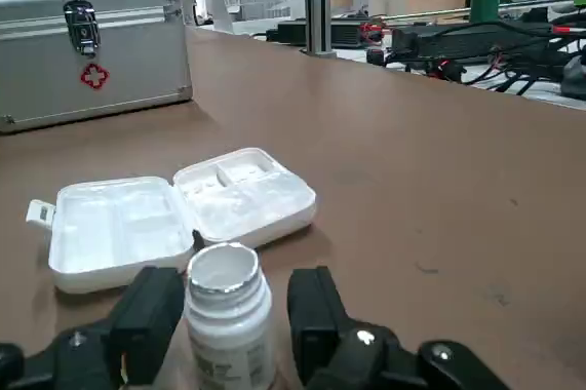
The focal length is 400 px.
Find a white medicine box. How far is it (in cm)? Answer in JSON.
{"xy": [112, 228], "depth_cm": 24.5}
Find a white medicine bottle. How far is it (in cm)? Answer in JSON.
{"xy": [229, 293], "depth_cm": 13.2}
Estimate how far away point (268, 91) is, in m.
0.587
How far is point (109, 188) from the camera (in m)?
0.288
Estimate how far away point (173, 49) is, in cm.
52.5
